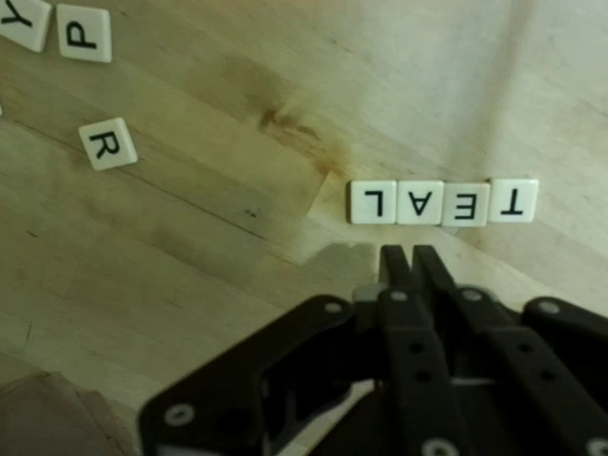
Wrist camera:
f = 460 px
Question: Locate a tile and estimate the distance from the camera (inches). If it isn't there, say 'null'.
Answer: (420, 202), 7.6 inches

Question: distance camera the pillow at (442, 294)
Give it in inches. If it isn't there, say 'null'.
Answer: null

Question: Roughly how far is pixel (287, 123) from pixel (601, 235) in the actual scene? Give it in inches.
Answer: 5.5 inches.

